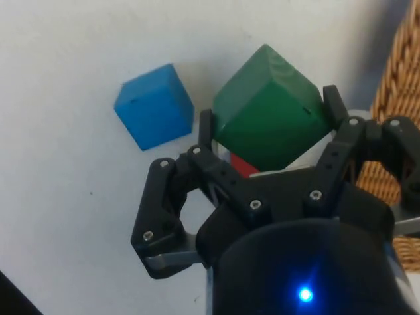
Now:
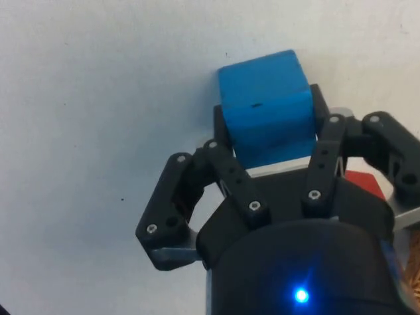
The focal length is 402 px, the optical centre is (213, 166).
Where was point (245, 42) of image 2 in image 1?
[137, 60]
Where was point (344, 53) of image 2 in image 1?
[210, 57]
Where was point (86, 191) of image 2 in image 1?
[63, 189]
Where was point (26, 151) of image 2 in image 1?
[15, 161]
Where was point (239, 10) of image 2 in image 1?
[125, 39]
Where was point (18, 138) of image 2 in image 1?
[7, 152]
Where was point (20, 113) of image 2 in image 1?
[5, 133]
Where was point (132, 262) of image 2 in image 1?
[114, 249]
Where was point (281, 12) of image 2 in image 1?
[154, 36]
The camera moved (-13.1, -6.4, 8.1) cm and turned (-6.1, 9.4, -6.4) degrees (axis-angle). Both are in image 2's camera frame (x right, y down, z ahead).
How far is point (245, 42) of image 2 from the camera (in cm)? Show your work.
In image 1: (137, 60)
Lens distortion: small
Corrected for the turn = (137, 60) rotated by (6.1, -9.4, 6.4) degrees = (78, -6)
Shift in x = 78 - 245 = -167 px
Pixels from centre = 78 - 213 = -135 px
Depth = (focal length × move right - pixels from centre × move ahead) / shift = (402 × (-13.1) - (-135) × 8.1) / (-167) = (-5266.2 - (-1093.5)) / (-167) = -4172.7 / (-167) = 25.0 cm
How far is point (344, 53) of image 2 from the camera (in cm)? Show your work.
In image 1: (210, 57)
Lens distortion: small
Corrected for the turn = (210, 57) rotated by (6.1, -9.4, 6.4) degrees = (157, 4)
Shift in x = 157 - 344 = -187 px
Pixels from centre = 157 - 213 = -56 px
Depth = (focal length × move right - pixels from centre × move ahead) / shift = (402 × (-13.1) - (-56) × 8.1) / (-187) = (-5266.2 - (-453.6)) / (-187) = -4812.6 / (-187) = 25.7 cm
